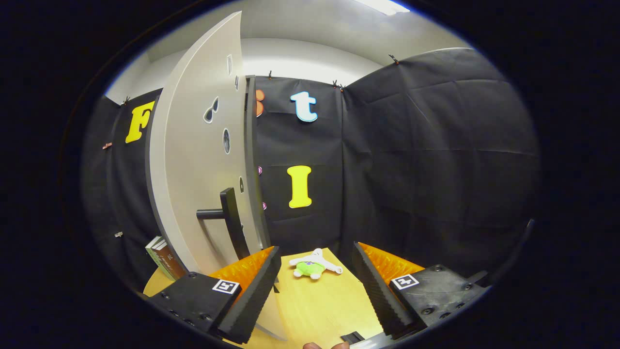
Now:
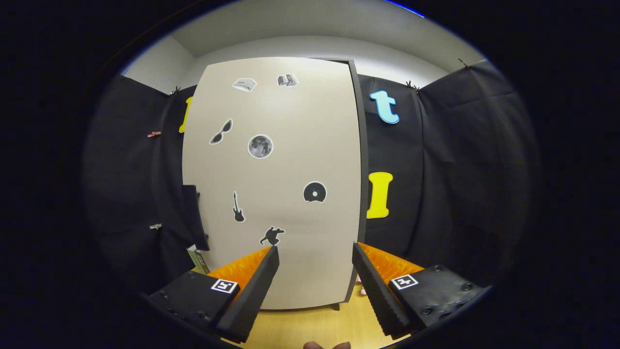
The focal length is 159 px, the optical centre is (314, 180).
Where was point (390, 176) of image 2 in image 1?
[308, 169]
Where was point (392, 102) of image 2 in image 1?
[312, 101]
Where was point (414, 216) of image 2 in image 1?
[339, 204]
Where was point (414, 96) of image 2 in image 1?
[338, 94]
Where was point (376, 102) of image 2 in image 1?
[295, 103]
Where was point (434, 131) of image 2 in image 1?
[353, 125]
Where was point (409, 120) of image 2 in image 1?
[328, 117]
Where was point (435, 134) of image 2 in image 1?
[353, 128]
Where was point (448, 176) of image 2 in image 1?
[367, 165]
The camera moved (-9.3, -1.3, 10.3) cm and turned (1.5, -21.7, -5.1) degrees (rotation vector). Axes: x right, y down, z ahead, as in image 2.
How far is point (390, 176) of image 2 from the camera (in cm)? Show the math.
Match in image 1: (308, 169)
Lens distortion: too large to triangulate
Depth by eye ≈ 83.8 cm
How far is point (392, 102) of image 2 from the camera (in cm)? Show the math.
Match in image 1: (312, 101)
Lens distortion: too large to triangulate
Depth by eye ≈ 80.9 cm
